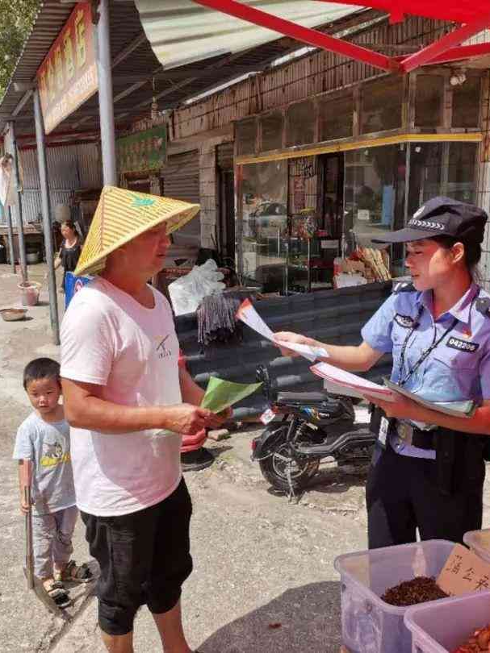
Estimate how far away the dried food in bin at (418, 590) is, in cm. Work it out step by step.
Endpoints: (381, 598), (439, 585)
Real size ≈ 17.9 cm
Size in pixels = √((439 − 381)² + (598 − 585)²) = 59 px
Focal length ≈ 620 px
Distance from the camera = focal length × real size / size in pixels = 620 × 17.9 / 59 = 188.1 cm
